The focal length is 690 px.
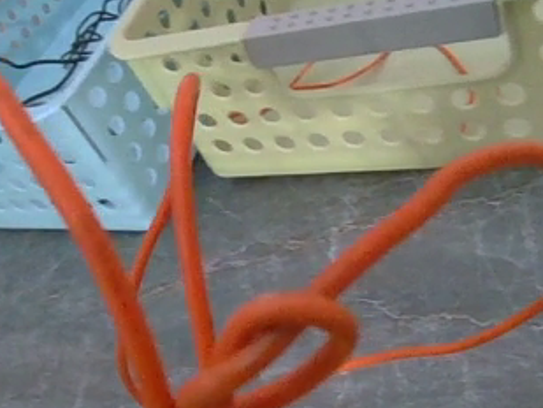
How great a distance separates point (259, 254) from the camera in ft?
0.91

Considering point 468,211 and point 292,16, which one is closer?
point 292,16

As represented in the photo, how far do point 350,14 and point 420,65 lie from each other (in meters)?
0.11

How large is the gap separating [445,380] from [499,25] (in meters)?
0.10

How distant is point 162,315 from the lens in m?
0.28

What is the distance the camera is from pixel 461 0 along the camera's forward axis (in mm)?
193

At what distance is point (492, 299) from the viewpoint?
0.22 metres

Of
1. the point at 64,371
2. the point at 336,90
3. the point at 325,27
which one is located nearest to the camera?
the point at 325,27

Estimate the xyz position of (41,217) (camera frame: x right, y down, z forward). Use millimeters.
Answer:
(-113, 7, 331)

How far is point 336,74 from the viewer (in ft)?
1.08

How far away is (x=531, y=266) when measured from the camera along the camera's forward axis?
8.92 inches

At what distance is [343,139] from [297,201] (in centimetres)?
3.7

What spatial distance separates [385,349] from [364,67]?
0.489 ft

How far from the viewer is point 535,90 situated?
22.1cm

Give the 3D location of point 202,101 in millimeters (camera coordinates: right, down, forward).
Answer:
(-27, -40, 269)

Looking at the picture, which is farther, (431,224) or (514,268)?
(431,224)

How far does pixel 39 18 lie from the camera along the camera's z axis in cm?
49.1
